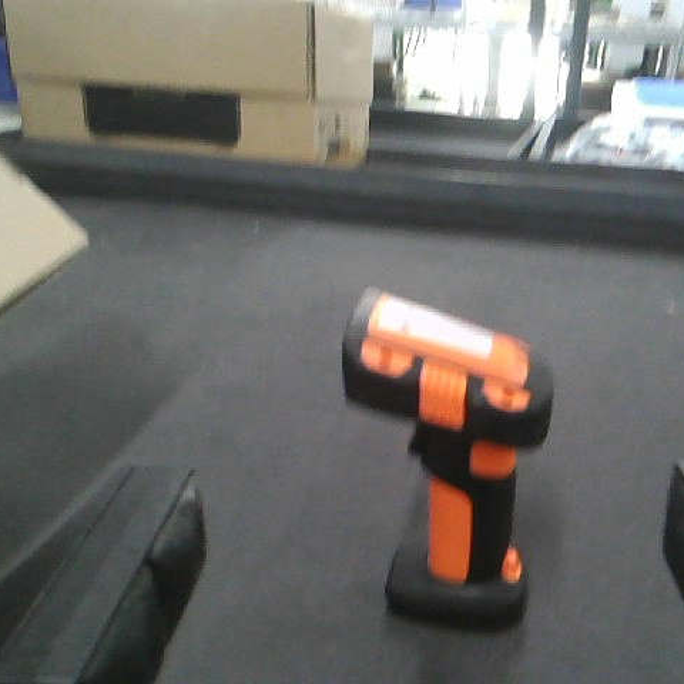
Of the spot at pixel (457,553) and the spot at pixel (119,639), the spot at pixel (457,553) is lower.
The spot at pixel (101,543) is 268 mm above the table.
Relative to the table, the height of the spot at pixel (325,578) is 0 mm.
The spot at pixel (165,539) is 265 mm above the table.
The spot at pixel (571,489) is 0 mm above the table.
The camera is 334 mm above the table.
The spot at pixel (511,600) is 22 mm above the table.
